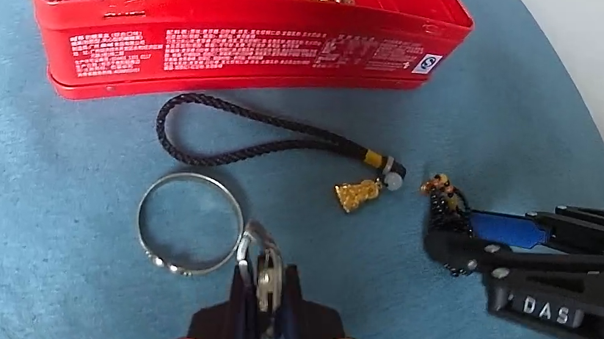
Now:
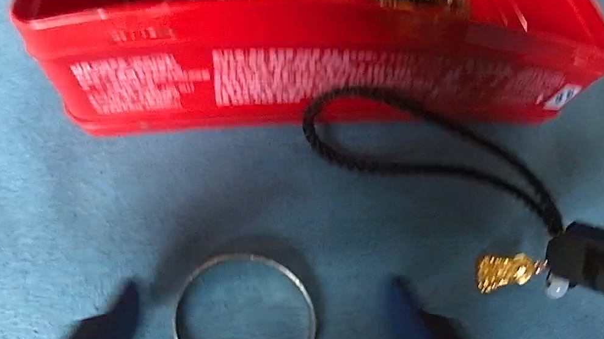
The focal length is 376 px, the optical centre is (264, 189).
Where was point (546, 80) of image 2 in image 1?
[408, 49]
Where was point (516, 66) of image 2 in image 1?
[379, 38]
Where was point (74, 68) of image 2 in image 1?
[72, 38]
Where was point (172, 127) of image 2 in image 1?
[128, 89]
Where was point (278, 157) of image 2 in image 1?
[206, 111]
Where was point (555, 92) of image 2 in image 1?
[419, 60]
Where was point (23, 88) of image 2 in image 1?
[7, 67]
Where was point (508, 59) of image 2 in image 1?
[372, 32]
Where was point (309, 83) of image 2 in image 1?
[228, 52]
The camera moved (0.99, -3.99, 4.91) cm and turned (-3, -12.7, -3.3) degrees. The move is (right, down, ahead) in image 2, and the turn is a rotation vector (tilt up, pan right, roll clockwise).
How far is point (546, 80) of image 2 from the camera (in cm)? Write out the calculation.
In image 1: (408, 49)
Lens distortion: too large to triangulate
Depth: about 12.2 cm
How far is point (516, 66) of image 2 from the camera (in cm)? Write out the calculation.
In image 1: (379, 38)
Lens distortion: too large to triangulate
Depth: about 11.4 cm
